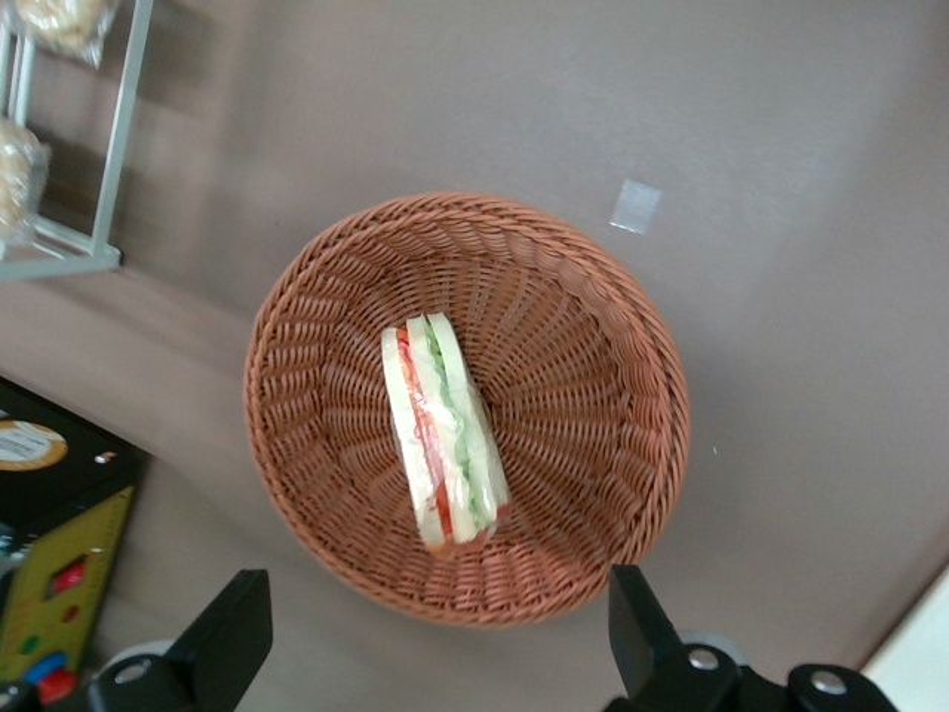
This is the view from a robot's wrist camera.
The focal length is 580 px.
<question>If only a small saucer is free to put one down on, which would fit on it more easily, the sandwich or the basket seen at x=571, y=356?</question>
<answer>The sandwich</answer>
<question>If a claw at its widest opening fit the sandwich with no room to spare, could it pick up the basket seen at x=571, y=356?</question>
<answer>No</answer>
